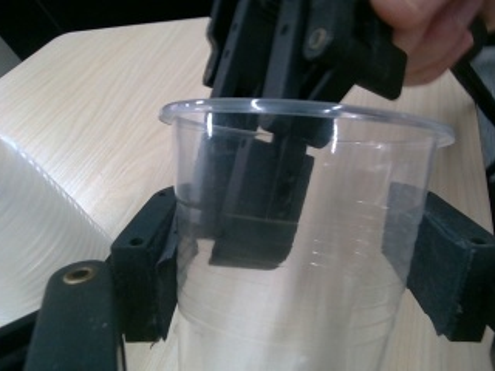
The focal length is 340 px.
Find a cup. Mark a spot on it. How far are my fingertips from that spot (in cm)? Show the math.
Where the fingertips would meet: at (285, 207), depth ≈ 11.4 cm
Cup: at (300, 181), depth ≈ 6.3 cm
Forward = object depth − fingertip depth = 6.3 − 11.4 = -5.1 cm
Right of the fingertips ≈ -0.1 cm
Down from the fingertips ≈ -0.8 cm
Total distance = √(forward² + right² + down²) = √((-5.1)² + (-0.1)² + (-0.8)²) = 5.2 cm
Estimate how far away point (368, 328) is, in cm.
7.2
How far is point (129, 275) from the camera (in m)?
0.069
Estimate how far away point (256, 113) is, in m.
0.061
